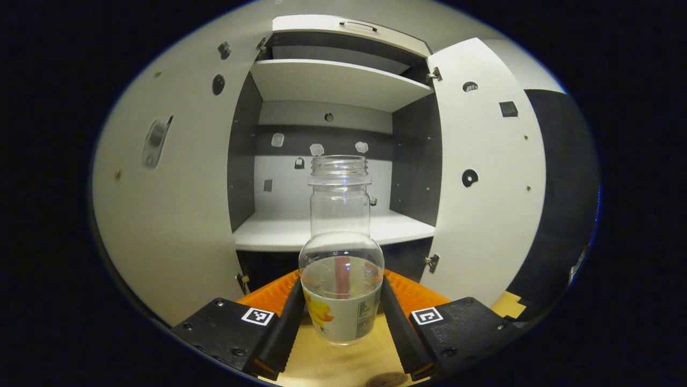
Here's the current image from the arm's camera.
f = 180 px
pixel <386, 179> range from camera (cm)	62.3
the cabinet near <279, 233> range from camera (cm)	35.0
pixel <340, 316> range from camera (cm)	8.9
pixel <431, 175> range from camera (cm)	41.4
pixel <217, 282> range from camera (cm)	16.7
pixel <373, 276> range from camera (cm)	9.8
